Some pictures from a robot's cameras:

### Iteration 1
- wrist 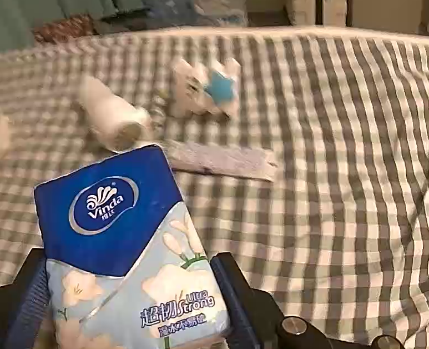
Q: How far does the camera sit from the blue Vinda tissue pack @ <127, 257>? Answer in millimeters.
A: Estimated at 90 millimeters.
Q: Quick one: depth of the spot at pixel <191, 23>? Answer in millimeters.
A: Roughly 1386 millimeters from the viewpoint.
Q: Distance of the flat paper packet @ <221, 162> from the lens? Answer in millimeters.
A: Looks like 258 millimeters.
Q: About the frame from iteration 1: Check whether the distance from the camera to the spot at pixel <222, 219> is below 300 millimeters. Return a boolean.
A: true

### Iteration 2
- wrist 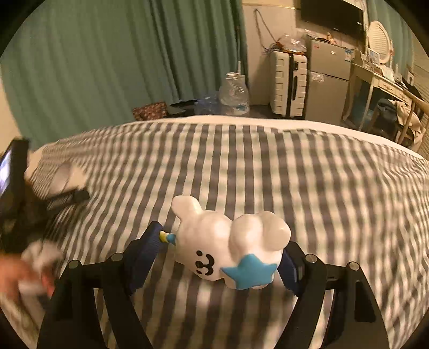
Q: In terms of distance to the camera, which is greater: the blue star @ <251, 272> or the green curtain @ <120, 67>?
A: The green curtain, by depth.
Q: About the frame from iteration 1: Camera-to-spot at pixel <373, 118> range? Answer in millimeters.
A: 270 millimeters, roughly.
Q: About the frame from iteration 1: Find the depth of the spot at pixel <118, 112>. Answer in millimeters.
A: 267 millimeters.
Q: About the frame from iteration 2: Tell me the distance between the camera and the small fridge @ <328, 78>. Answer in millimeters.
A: The depth is 862 millimeters.
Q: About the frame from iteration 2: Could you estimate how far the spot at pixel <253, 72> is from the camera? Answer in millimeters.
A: Roughly 1320 millimeters.
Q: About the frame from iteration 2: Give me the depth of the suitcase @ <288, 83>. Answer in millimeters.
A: It's roughly 1012 millimeters from the lens.
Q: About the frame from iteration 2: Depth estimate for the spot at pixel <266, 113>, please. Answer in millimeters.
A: About 1387 millimeters.
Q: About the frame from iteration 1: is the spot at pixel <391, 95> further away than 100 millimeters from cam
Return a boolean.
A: true
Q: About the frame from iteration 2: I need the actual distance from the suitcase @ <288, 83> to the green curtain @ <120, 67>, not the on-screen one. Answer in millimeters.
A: It's about 1295 millimeters.
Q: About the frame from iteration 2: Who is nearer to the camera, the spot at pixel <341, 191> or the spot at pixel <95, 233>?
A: The spot at pixel <341, 191> sits closer.
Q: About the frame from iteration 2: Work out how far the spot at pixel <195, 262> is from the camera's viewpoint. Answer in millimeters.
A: The camera is 82 millimeters from the spot at pixel <195, 262>.
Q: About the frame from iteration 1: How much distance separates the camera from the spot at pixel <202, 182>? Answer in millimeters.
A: The depth is 256 millimeters.
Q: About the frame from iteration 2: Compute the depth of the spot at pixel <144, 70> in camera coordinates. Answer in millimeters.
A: Somewhere near 1187 millimeters.
